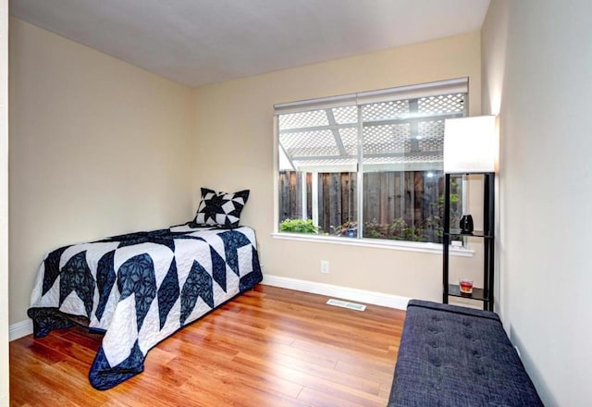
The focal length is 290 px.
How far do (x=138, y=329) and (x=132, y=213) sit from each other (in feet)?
4.89

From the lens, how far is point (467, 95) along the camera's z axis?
2418 millimetres

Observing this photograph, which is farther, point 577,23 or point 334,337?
point 334,337

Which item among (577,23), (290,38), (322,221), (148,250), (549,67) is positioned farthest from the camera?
(322,221)

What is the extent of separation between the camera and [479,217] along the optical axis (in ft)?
7.70

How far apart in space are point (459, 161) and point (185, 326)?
2.33m

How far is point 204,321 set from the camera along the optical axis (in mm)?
2416

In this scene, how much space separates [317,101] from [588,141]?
2.39 m

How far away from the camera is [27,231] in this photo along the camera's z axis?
2191 mm

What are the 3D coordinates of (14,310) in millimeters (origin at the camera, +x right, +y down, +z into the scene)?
(-2067, 784, 2152)

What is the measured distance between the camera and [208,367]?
5.94ft

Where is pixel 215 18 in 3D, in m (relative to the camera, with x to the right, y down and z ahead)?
(-0.60, -1.37, 2.17)

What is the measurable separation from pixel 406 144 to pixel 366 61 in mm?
862

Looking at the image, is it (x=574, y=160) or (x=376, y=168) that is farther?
(x=376, y=168)

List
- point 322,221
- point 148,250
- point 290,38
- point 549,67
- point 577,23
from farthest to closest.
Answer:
point 322,221 > point 290,38 > point 148,250 > point 549,67 > point 577,23

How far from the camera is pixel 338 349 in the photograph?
201 centimetres

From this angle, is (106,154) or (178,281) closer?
(178,281)

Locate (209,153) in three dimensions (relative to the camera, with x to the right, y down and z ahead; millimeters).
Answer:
(-1059, -617, 3592)

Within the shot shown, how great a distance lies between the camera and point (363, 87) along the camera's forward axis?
2.76 metres

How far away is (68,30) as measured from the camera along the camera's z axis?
2305 millimetres

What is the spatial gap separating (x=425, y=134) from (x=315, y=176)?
113cm

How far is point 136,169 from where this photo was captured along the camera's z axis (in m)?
3.03

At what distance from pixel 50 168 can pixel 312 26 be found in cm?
235
